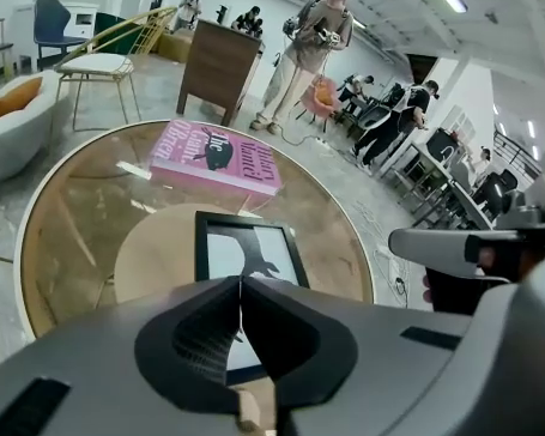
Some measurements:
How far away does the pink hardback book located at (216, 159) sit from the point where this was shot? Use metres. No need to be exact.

Roughly 0.3 m

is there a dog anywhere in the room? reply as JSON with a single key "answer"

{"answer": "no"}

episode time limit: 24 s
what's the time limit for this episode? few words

24 seconds

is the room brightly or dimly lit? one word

Brightly

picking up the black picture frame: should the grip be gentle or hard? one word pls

Gentle

